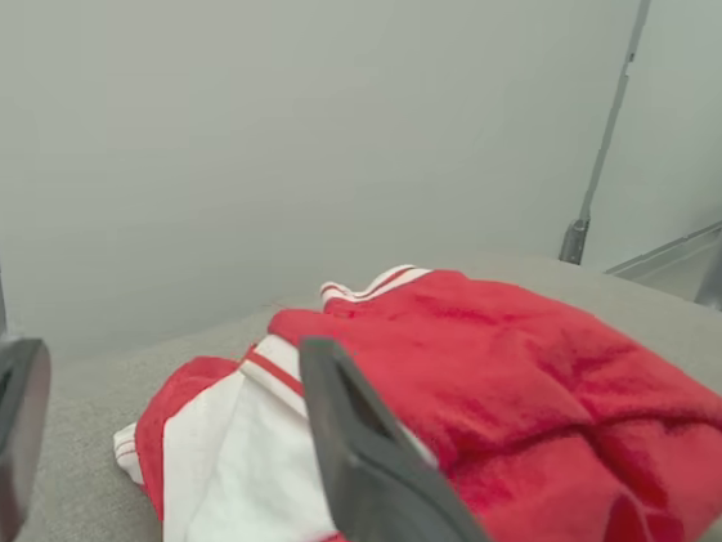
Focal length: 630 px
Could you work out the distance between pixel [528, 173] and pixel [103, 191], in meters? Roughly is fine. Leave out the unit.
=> 0.77
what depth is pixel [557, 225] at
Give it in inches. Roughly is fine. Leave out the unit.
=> 51
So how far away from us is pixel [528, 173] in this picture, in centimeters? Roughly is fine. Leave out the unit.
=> 118
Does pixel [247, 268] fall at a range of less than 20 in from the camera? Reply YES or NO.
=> NO
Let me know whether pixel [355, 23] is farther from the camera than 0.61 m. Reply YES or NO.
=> YES
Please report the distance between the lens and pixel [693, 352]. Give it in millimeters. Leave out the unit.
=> 530
